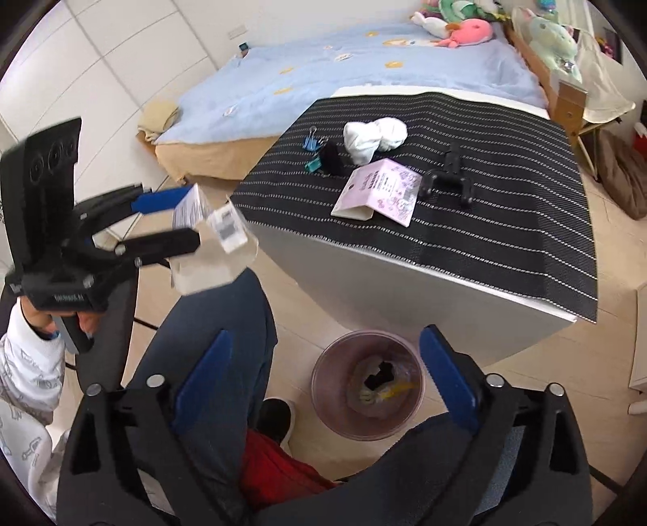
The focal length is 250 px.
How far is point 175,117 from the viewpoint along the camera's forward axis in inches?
43.18

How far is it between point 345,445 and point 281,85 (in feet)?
3.770

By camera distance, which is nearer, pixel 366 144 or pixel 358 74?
pixel 366 144

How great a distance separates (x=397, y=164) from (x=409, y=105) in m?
0.172

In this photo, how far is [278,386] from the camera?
2.150 ft

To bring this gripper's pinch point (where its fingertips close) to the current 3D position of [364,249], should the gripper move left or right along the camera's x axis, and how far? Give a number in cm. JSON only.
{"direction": "right", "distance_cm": 3.3}

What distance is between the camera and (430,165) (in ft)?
0.741

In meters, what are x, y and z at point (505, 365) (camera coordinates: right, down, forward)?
(0.464, 0.263, 0.470)

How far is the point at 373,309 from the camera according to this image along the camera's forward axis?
0.363 meters

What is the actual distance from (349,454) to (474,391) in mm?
624

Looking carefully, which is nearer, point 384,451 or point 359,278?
point 359,278

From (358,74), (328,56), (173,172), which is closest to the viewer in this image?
(358,74)

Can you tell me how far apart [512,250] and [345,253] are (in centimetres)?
14.8

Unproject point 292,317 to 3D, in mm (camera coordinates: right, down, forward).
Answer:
(-96, 170, 753)

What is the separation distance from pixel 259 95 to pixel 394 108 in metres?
0.626

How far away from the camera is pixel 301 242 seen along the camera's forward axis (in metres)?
0.258

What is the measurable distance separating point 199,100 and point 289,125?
3.098ft

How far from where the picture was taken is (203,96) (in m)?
1.081

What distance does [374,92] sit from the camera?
1.175 feet

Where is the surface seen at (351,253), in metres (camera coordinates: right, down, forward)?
(0.025, -0.008, 0.217)

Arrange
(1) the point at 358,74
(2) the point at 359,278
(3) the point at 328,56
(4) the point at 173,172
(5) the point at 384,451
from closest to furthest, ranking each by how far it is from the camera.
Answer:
1. (2) the point at 359,278
2. (5) the point at 384,451
3. (1) the point at 358,74
4. (3) the point at 328,56
5. (4) the point at 173,172

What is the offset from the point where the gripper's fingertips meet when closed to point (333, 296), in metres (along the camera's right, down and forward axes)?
(0.017, 0.022, 0.293)

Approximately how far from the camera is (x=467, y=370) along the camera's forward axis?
0.241 ft

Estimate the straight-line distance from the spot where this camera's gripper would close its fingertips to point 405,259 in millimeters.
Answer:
94

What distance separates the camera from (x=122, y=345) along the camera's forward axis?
13.04 inches

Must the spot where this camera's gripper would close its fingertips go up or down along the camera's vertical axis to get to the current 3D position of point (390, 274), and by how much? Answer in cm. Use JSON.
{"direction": "up", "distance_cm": 2.5}

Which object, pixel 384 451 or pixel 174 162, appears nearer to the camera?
pixel 384 451
